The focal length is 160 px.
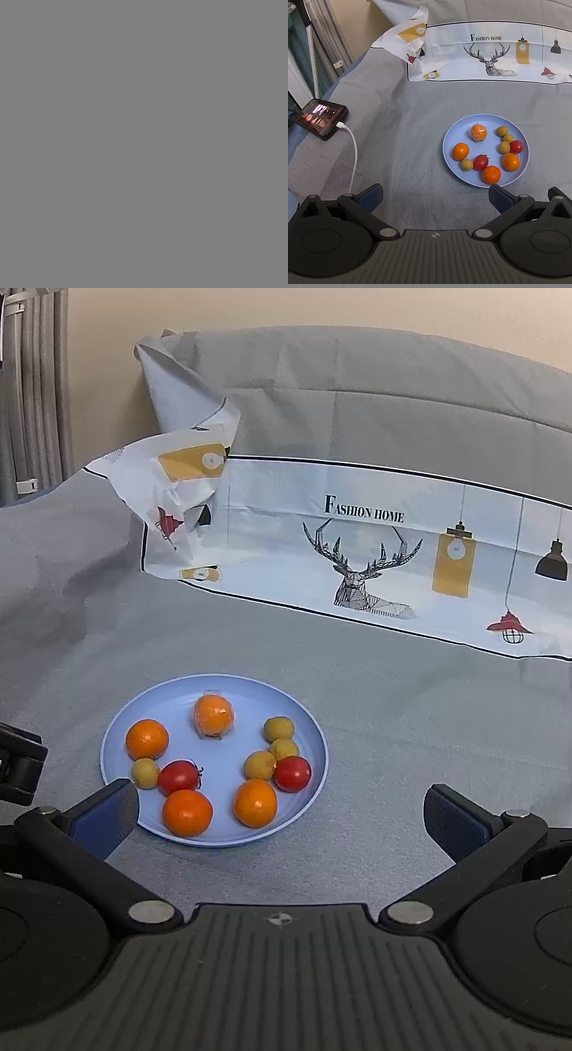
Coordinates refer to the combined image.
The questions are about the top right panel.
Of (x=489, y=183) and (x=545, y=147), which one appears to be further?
(x=545, y=147)

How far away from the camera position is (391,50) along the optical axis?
0.456 m

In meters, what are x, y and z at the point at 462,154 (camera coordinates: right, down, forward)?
(0.067, 0.027, 0.331)

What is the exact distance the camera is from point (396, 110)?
42.3 centimetres

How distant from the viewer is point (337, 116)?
259 millimetres

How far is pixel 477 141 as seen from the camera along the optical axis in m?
0.370

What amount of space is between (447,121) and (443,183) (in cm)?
17.8

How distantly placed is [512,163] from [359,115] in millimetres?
320

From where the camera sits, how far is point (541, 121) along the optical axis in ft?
1.221

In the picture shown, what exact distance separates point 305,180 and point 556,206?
30.9 centimetres

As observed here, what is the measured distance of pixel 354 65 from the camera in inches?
16.53

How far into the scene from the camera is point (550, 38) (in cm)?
42.4

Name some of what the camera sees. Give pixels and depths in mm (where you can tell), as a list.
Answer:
- printed deer-pattern sheet (507, 56): 549 mm
- light blue plate (526, 142): 322 mm
- white cable (356, 150)
- phone (322, 118): 264 mm

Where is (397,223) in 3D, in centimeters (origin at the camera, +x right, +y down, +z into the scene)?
(-6.6, 16.2, 29.2)

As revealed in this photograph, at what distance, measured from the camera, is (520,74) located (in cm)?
51.0

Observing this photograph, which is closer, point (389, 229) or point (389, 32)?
point (389, 229)

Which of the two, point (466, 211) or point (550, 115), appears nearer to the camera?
point (466, 211)

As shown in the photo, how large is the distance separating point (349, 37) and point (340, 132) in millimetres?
857
